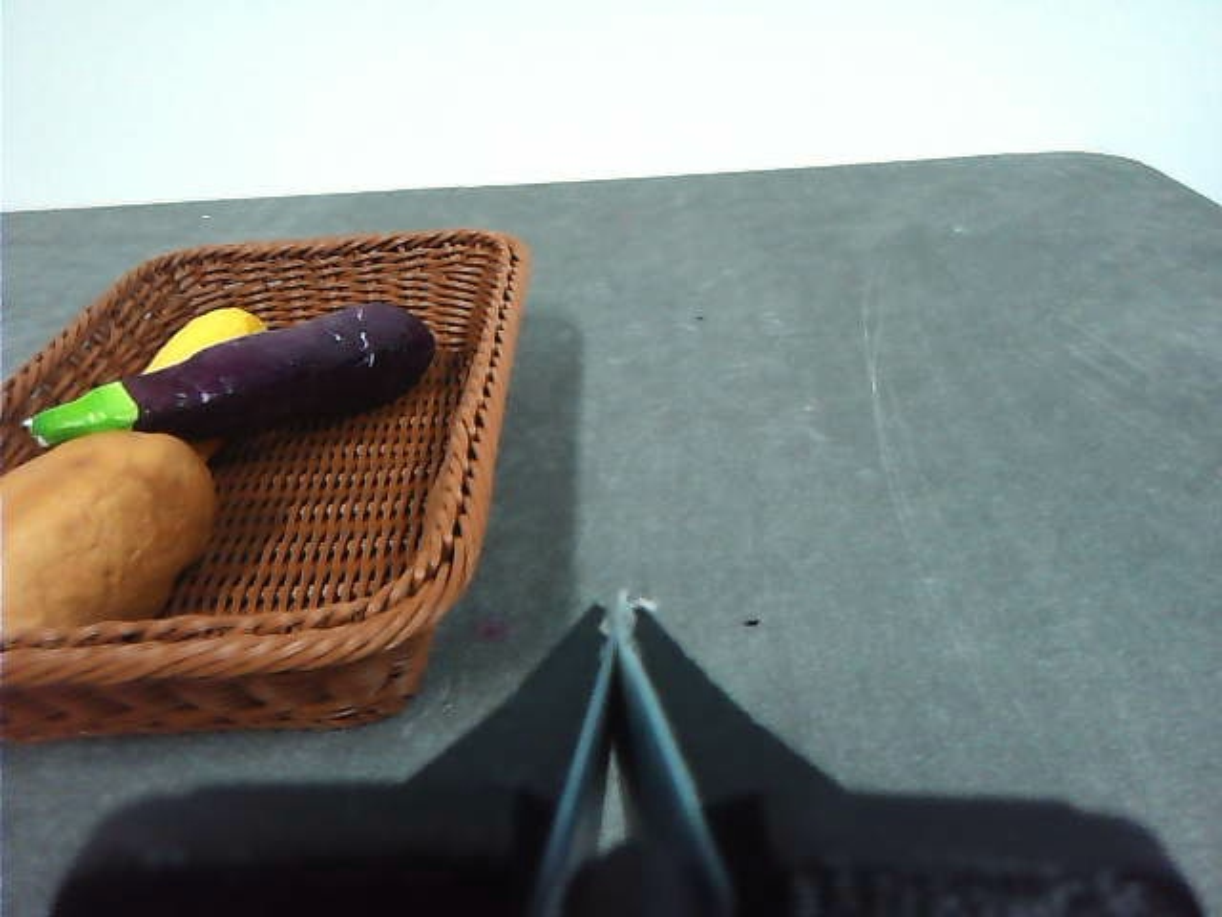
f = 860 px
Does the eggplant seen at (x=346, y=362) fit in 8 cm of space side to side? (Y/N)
Y
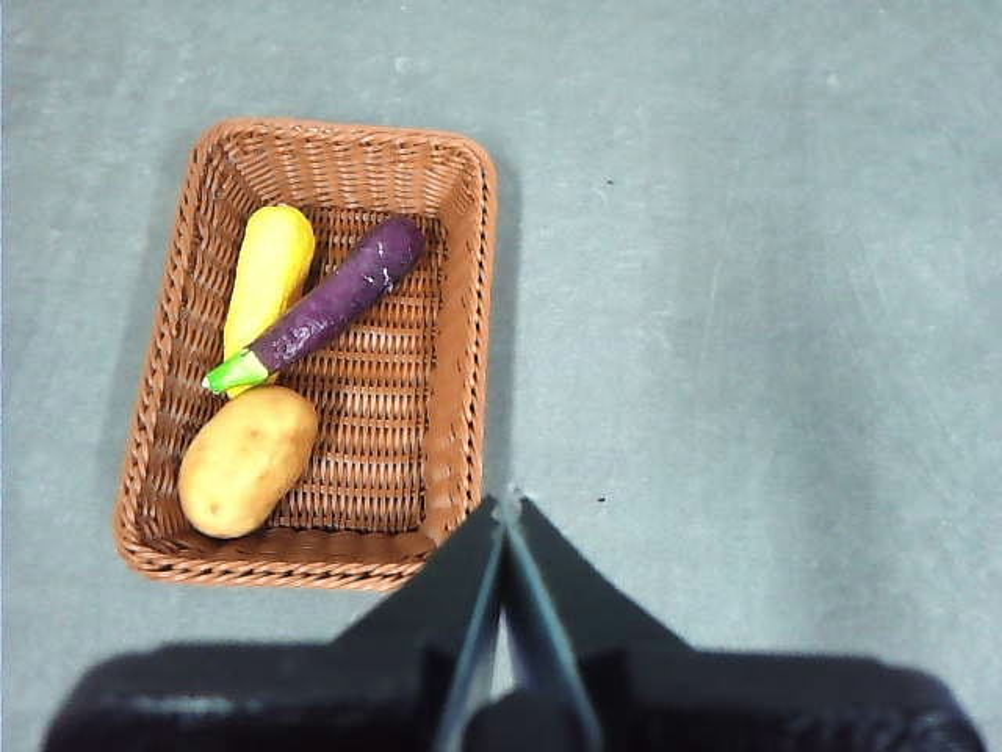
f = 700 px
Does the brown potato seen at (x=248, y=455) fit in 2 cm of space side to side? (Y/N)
N
